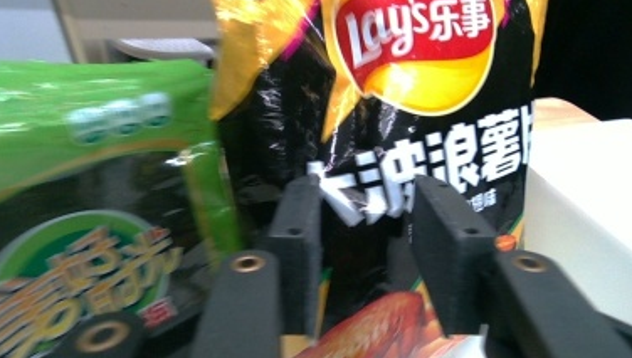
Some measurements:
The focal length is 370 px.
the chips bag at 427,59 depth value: 11.1 cm.
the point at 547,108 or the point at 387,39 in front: The point at 387,39.
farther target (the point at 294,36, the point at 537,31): The point at 537,31.
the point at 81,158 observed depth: 11.2 cm.
